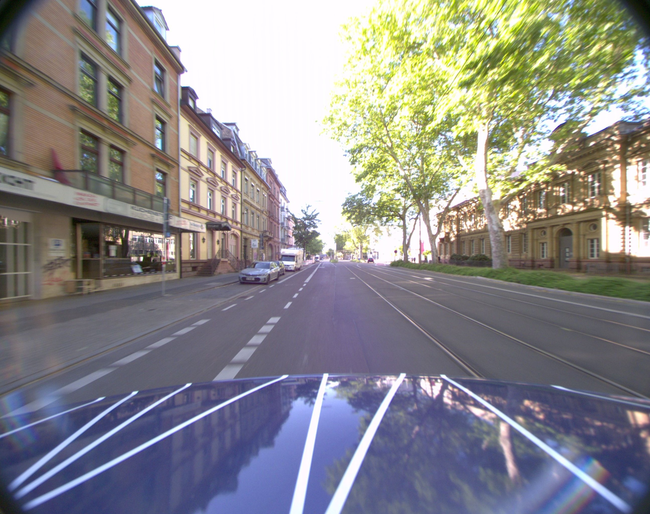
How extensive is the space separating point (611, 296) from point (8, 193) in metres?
19.5

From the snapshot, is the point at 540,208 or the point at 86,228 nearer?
the point at 86,228

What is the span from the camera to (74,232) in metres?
10.2

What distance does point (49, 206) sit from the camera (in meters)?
8.45

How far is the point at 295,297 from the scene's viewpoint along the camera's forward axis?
9.91 metres

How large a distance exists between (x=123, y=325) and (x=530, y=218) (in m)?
33.7

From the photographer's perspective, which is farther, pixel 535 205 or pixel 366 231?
pixel 366 231

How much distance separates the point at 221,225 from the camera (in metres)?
18.9

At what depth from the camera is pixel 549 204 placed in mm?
22612

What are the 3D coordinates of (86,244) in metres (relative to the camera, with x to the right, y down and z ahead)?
(-13.48, -0.83, 12.84)

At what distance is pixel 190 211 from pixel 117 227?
619cm

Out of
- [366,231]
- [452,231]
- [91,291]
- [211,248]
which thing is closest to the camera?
[91,291]

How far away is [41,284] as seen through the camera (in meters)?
8.23

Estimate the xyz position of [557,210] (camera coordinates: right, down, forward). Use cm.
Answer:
(2193, -462, 2165)

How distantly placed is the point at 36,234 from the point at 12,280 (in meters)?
1.76

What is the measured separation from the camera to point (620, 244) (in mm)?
17023

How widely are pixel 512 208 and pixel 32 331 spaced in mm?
38133

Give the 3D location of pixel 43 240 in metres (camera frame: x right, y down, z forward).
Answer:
(-10.26, -0.69, 8.29)

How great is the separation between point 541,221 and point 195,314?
30.9 metres

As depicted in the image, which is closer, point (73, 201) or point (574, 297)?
point (73, 201)

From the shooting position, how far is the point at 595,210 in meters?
18.2

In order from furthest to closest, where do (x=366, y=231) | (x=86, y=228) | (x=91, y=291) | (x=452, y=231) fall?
1. (x=366, y=231)
2. (x=452, y=231)
3. (x=86, y=228)
4. (x=91, y=291)

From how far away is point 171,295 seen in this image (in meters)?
10.1
